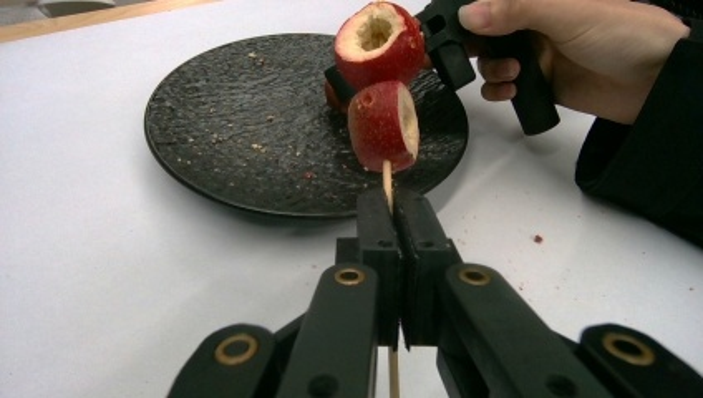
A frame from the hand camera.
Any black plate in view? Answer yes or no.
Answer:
Yes.
